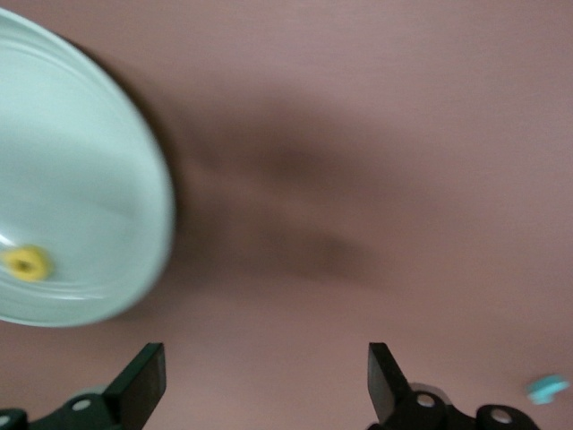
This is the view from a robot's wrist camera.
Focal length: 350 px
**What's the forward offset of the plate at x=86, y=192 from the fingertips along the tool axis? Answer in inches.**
Around 2.7 inches to go.

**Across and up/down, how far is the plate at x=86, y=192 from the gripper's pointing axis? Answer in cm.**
Go 12.3 centimetres to the left and 7.4 centimetres up.

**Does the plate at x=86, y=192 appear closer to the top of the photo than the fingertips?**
Yes.

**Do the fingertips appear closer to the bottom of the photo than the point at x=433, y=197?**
Yes.

